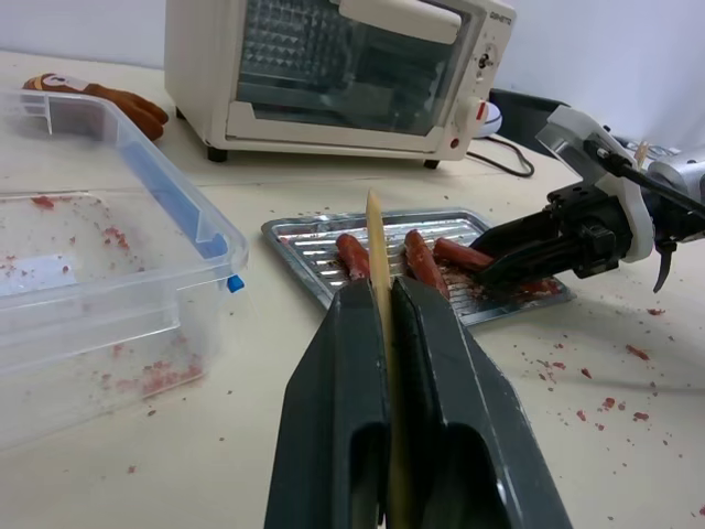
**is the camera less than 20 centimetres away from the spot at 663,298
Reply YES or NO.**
NO.

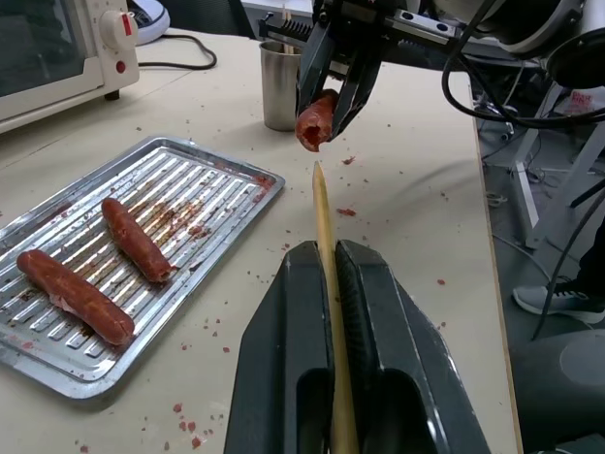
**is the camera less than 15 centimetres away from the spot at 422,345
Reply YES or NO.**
YES.

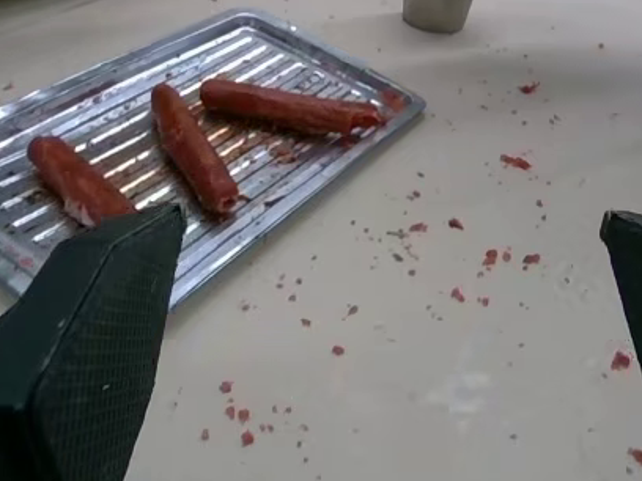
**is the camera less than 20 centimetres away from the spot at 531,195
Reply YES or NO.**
NO.

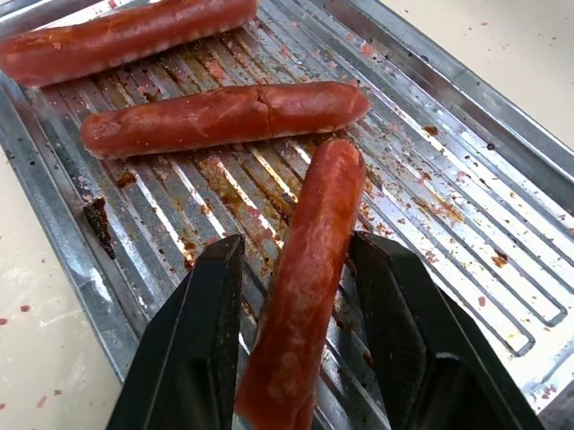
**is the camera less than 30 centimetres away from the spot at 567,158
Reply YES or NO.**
YES.

